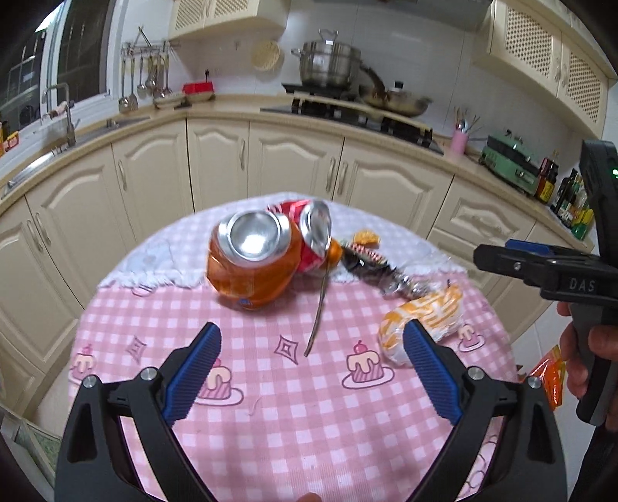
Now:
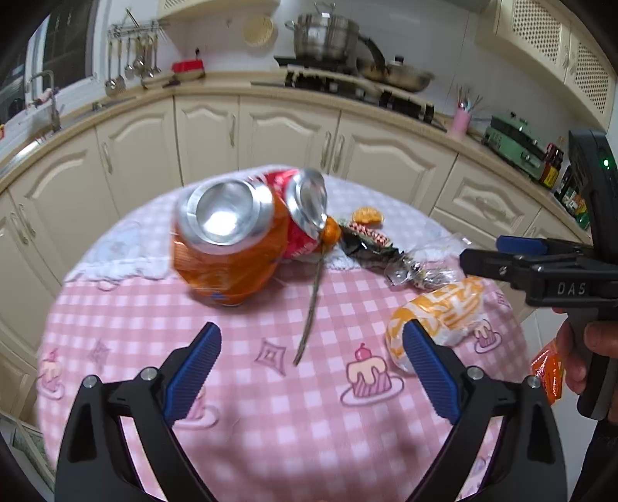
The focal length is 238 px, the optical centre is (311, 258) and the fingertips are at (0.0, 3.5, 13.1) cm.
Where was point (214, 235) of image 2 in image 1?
[248, 253]
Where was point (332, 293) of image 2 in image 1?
[335, 301]
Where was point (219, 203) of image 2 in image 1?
[250, 228]
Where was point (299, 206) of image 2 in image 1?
[309, 231]
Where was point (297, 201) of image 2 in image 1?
[308, 227]
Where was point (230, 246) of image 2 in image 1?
[257, 261]
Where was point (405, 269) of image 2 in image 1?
[396, 282]
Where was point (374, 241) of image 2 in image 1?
[371, 259]
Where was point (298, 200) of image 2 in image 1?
[309, 226]
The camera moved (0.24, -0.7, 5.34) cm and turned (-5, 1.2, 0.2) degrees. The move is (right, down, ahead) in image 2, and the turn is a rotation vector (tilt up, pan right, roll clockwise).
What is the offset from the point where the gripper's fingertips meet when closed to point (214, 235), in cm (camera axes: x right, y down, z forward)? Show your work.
Same point in image 1: (248, 253)
Lens distortion: too large to triangulate
Estimated depth ≈ 14.0 cm
Right of the camera ≈ -6.0 cm
Down from the camera ≈ -1.4 cm
Offset = (right, down, depth) − fingertips = (-6.0, -1.4, 14.0) − (0.0, 3.5, 13.1) = (-6.0, -4.9, 0.9) cm
Is that point where the fingertips would close? no
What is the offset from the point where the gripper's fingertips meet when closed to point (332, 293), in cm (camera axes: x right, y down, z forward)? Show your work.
Same point in image 1: (335, 301)
Lens distortion: small
Corrected for the turn = (335, 301) rotated by (5, -1.2, -0.2) degrees = (330, 280)
Parallax in y = 280 − 293 = -13 px
Pixels from centre = 280 − 258 = 22 px
Depth = (focal length × move down − pixels from centre × move ahead) ÷ parallax = (238 × (-0.7) − 22 × 5.34) ÷ (-13) = (-166.6 − 117.48) ÷ (-13) = -284.08 ÷ (-13) = 21.9 cm
Right of the camera = (x − centre x) × depth ÷ focal length = (332 − 311) × 21.9 ÷ 238 = 1.9 cm
Down from the camera = (y − centre y) × depth ÷ focal length = (293 − 258) × 21.9 ÷ 238 = 3.2 cm
Offset = (right, down, depth) − fingertips = (1.9, 3.2, 21.9) − (0.0, 3.5, 13.1) = (1.9, -0.3, 8.8) cm
Is that point where the fingertips would close? no
